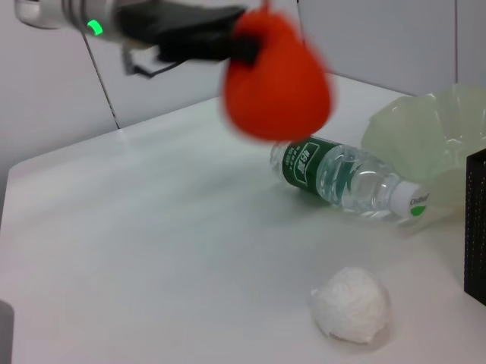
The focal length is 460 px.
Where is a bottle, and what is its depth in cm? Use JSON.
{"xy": [342, 174], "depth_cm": 43.8}
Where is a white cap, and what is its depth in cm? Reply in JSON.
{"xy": [408, 199], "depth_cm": 38.9}
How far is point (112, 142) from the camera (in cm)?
79.1
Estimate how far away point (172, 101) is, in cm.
88.5
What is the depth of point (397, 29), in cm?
66.3
